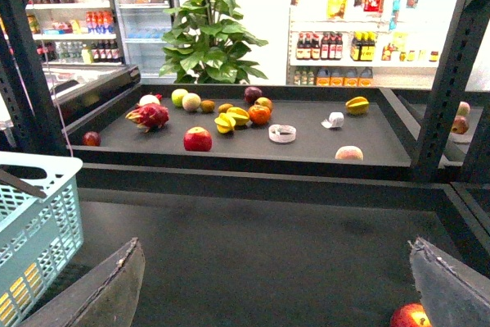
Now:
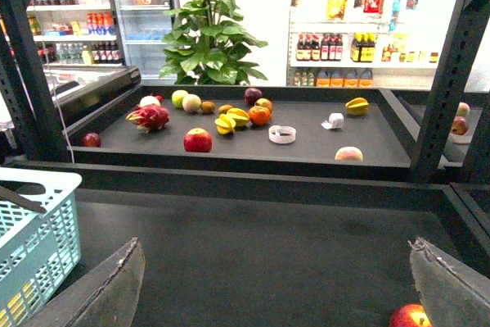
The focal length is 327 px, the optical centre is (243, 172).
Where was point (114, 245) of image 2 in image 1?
[114, 244]
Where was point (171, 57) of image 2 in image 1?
[170, 56]
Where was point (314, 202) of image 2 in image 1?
[314, 201]
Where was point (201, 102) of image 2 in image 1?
[201, 101]
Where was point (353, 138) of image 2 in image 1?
[354, 137]
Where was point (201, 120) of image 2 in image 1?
[201, 119]
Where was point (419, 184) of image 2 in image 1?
[419, 184]
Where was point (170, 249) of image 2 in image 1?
[170, 249]
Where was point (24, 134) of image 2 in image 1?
[23, 133]
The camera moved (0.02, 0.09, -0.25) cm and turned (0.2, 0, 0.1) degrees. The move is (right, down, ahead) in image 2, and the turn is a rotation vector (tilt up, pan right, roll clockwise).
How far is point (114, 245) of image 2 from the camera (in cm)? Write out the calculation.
Match in image 1: (114, 244)
Lens distortion: small
Corrected for the turn = (114, 244) rotated by (-0.2, 0, -0.1) degrees = (114, 245)
Disparity in x = 114 − 114 = 0 px, too small to triangulate
Depth ≈ 71.5 cm
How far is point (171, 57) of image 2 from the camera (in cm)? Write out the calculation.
Match in image 1: (170, 56)
Lens distortion: small
Corrected for the turn = (170, 56) rotated by (-0.2, 0, -0.1) degrees = (170, 57)
Disparity in x = 170 − 171 = -1 px, too small to triangulate
Depth ≈ 220.6 cm
